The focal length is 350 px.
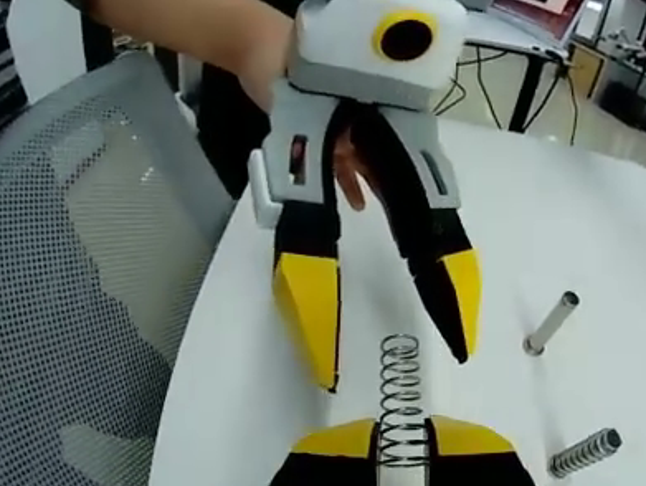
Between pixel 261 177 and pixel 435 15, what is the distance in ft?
0.315

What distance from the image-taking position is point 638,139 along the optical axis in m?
2.791

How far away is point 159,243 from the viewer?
254 millimetres

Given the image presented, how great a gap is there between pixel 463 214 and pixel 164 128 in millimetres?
288

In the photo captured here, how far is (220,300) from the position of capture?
0.247 meters

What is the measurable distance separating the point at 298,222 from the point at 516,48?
497mm

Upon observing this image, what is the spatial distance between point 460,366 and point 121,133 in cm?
29.5

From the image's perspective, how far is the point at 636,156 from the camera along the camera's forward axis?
2.413 metres

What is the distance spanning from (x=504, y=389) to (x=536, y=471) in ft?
0.196

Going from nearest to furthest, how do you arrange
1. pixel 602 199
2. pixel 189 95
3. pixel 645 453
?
pixel 645 453 < pixel 602 199 < pixel 189 95

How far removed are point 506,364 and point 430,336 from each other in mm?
57

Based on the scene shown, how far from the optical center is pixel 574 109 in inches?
120.94

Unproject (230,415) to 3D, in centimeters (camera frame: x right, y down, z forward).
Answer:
(-5.8, 9.9, 18.3)

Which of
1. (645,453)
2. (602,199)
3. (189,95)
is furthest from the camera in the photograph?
(189,95)

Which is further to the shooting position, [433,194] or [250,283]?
[250,283]

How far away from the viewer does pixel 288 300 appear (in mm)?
123

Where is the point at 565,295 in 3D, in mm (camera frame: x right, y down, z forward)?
(142, 29, 169)

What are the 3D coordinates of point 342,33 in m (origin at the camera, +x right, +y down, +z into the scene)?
(0.004, -0.085, 0.124)

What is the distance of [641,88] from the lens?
2.823 m

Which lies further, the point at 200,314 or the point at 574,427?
the point at 200,314

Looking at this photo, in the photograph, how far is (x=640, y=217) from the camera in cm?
33.6

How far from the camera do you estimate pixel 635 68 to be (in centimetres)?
280.7
